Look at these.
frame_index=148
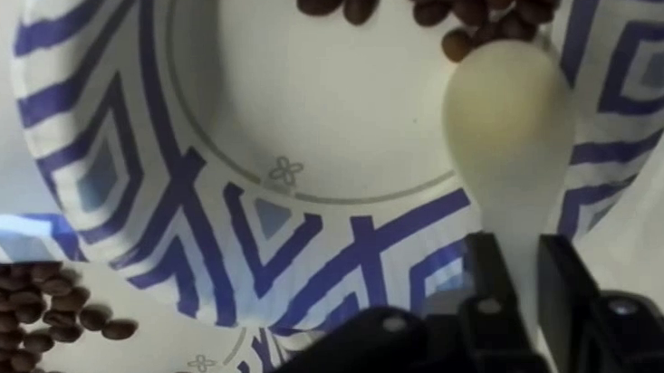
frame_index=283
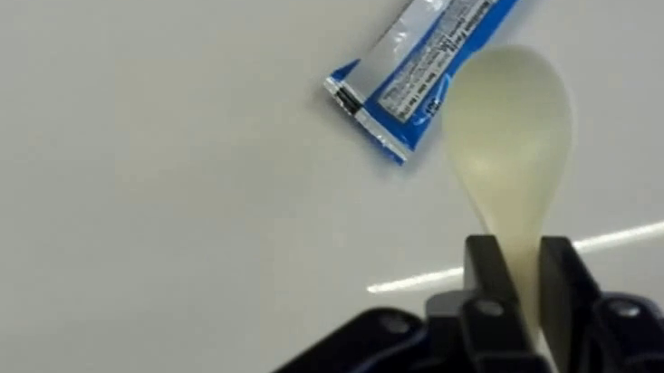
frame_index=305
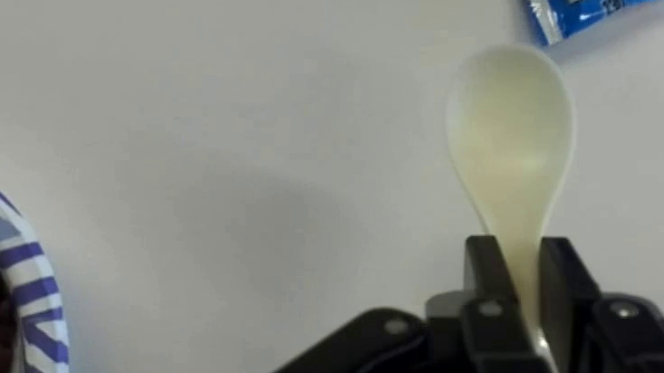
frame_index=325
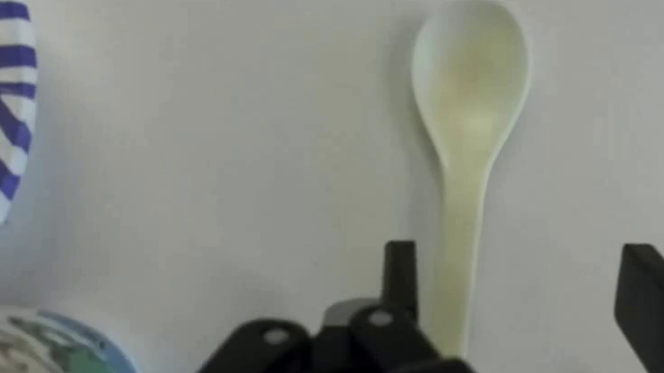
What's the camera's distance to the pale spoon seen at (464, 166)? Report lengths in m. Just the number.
0.203
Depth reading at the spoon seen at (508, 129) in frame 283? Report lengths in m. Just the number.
0.186
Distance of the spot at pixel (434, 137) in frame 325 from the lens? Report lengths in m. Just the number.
0.205
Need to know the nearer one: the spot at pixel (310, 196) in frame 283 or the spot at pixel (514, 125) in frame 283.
spot at pixel (514, 125) in frame 283
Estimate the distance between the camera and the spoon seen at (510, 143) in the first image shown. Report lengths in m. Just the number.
0.168
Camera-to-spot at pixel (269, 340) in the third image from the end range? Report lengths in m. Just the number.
0.286
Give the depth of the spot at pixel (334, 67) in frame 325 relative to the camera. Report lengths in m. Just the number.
0.208
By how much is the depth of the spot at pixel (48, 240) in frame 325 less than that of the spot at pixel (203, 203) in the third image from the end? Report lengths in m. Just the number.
0.087
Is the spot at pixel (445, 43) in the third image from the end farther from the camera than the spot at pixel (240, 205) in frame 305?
Yes
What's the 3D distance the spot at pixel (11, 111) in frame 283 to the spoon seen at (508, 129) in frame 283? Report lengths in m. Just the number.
0.201
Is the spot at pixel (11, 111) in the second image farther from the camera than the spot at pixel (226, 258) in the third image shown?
Yes
